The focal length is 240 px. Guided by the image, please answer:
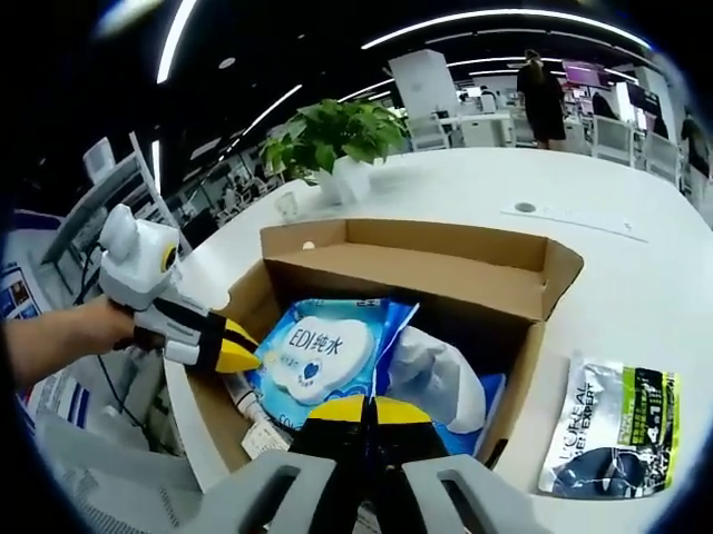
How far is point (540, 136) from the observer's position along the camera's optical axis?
1604mm

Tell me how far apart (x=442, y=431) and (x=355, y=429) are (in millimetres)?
50

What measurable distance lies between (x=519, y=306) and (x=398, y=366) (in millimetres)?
77

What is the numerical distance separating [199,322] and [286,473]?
8.16 inches

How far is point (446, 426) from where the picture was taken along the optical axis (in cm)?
9.8

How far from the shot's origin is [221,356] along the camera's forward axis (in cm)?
17.5

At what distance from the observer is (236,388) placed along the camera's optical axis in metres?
0.20

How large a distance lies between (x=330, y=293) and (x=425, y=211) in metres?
0.30

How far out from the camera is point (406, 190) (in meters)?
0.56

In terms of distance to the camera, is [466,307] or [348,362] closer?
[466,307]

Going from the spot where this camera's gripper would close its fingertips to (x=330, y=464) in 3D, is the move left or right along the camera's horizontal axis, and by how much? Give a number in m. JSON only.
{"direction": "left", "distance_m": 0.022}

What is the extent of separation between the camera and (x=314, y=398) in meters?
0.14

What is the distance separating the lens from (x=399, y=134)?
1.665 feet

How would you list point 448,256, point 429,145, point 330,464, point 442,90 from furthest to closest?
1. point 442,90
2. point 429,145
3. point 448,256
4. point 330,464

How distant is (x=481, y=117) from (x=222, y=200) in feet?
18.80

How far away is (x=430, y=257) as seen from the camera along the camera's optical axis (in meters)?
0.26

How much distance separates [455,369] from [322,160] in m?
0.48

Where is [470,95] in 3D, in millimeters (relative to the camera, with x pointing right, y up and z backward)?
(2247, 4148, -3495)

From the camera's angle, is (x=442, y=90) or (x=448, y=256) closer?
(x=448, y=256)

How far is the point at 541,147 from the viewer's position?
1.69 metres

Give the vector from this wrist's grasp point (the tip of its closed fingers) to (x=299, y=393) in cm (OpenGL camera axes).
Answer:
(-5.9, -2.1, -2.2)

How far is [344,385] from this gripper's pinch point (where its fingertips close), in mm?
29

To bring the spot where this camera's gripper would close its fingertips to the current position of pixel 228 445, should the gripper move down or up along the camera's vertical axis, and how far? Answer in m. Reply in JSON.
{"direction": "down", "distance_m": 0.051}

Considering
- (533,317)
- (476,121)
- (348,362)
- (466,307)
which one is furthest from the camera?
(476,121)

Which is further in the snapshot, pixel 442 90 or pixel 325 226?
pixel 442 90

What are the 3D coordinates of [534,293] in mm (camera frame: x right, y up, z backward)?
(117, -5, -135)

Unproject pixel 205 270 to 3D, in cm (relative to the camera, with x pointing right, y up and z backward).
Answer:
(-56.7, 5.2, -68.8)
